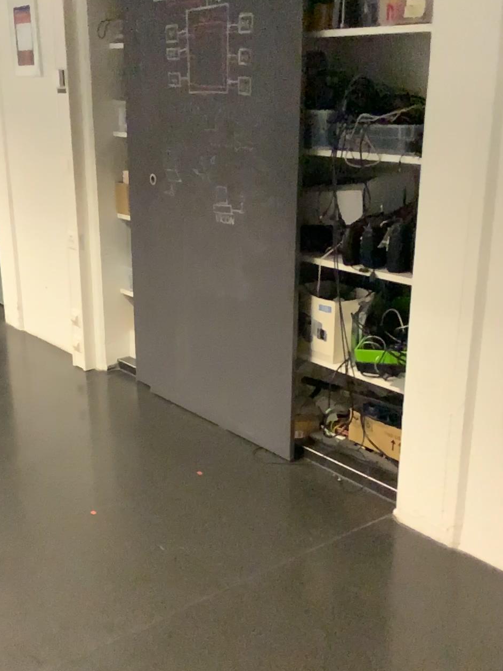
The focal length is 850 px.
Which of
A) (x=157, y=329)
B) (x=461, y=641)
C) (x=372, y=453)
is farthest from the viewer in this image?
(x=157, y=329)

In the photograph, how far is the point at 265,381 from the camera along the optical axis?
3.48 m

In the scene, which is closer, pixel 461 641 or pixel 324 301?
pixel 461 641

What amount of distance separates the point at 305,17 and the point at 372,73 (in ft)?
1.28

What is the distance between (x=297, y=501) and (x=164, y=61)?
1.90 m

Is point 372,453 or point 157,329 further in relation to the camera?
point 157,329

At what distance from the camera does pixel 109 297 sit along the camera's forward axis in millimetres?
4392

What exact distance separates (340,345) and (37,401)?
1.62 meters

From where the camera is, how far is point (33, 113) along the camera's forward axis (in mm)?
4564

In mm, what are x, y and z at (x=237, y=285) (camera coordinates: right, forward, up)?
(-60, 3500, 205)

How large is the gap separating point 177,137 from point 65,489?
1.55 meters

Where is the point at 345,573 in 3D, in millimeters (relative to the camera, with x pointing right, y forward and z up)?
(294, 2672, -749)

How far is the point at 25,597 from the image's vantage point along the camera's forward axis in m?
2.51

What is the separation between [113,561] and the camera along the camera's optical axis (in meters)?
2.72

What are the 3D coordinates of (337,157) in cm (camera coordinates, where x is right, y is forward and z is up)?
(30, 304, 63)

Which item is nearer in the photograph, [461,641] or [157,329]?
[461,641]

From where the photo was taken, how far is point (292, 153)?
311cm

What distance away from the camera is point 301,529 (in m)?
2.94

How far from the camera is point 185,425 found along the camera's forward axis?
3811 millimetres

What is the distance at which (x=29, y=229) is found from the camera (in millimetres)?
4870

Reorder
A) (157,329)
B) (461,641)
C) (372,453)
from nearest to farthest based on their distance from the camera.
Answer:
(461,641), (372,453), (157,329)

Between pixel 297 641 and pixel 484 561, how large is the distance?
734 millimetres

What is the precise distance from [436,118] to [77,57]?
217 cm
